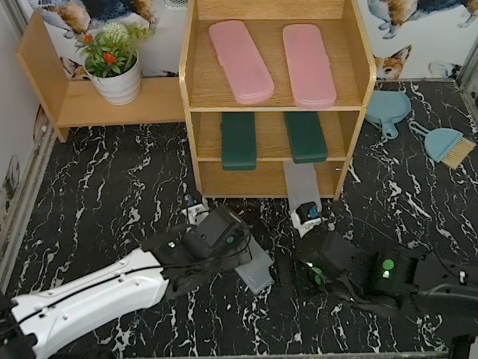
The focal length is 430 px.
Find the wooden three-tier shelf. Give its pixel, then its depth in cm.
(346, 47), 86.2 cm
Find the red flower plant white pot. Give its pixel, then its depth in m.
(112, 60), 0.995 m
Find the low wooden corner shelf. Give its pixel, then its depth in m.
(71, 103), 1.117 m
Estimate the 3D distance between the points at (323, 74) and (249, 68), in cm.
13.6
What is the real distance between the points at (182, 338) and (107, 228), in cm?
29.2
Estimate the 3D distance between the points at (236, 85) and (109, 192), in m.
0.455
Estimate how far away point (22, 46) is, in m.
0.909
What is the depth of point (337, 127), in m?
0.926
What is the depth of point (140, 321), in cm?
83.7
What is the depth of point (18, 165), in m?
1.097
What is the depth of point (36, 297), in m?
0.468
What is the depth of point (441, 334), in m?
0.818
